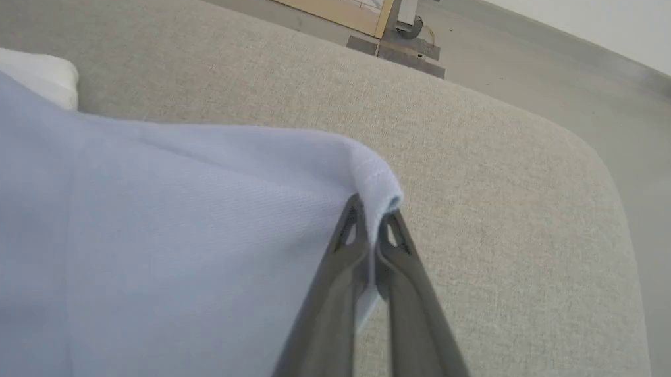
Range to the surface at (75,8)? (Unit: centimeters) around 25.7 centimeters
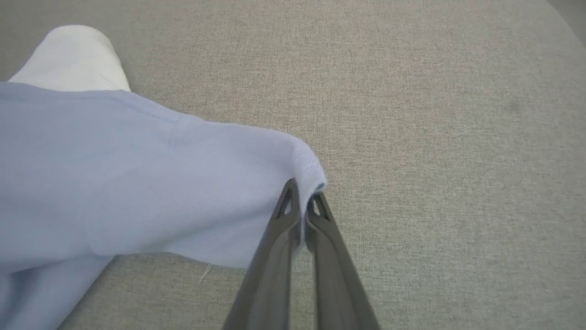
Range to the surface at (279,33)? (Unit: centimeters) around 21.0 centimeters
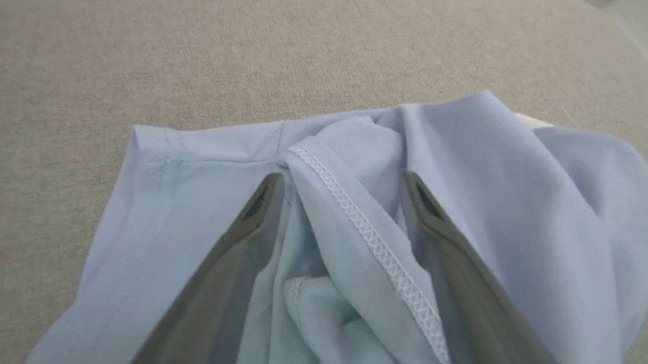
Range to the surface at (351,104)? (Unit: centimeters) around 20.0 centimeters
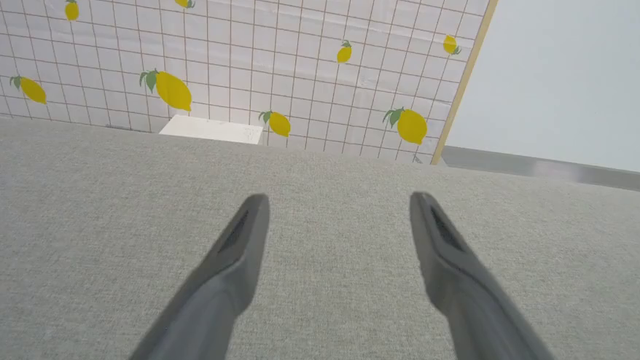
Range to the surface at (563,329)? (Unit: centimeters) around 23.2 centimeters
